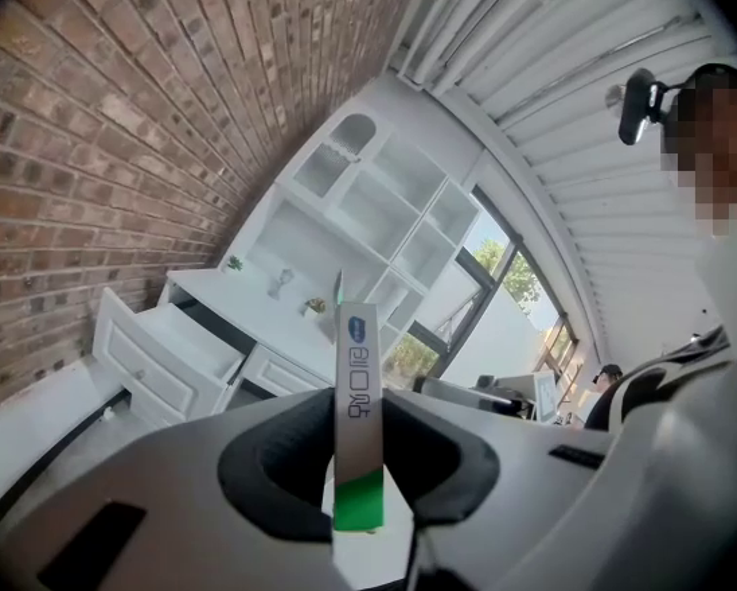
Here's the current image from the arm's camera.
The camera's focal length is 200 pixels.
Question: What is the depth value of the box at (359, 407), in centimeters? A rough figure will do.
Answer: About 9cm

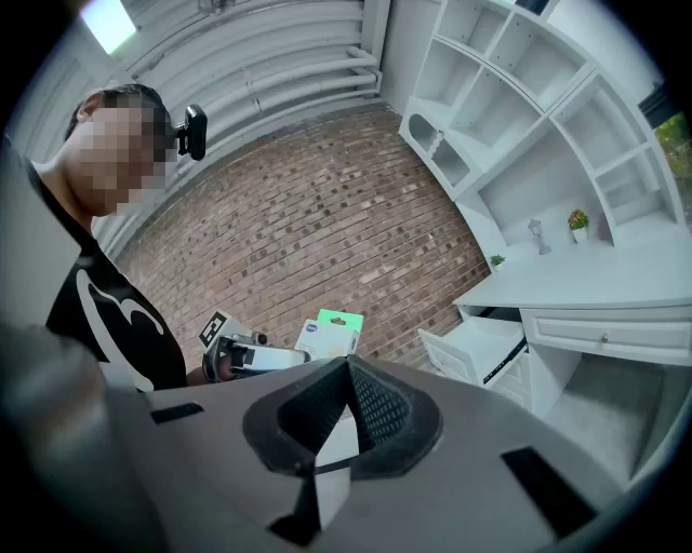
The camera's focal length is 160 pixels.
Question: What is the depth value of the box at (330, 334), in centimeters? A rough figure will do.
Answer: About 21cm

